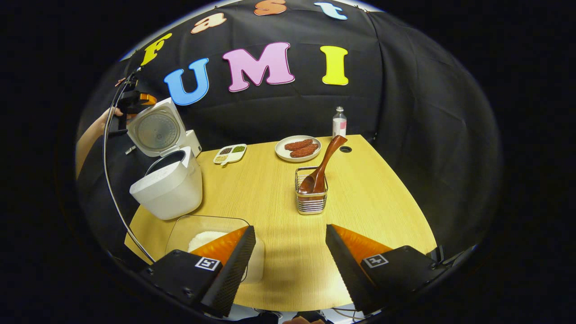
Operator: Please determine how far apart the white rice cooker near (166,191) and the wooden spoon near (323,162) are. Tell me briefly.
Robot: distance from the white rice cooker near (166,191) to the wooden spoon near (323,162) is roughly 0.432m
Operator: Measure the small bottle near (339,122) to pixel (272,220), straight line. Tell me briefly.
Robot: The Euclidean distance from the small bottle near (339,122) to pixel (272,220) measures 0.512m.
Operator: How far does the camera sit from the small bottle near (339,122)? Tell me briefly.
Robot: Relative to the camera, the small bottle near (339,122) sits at a depth of 0.576m.
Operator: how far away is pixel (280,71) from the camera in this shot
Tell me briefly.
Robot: Measured from the camera, pixel (280,71) is 0.604m away.
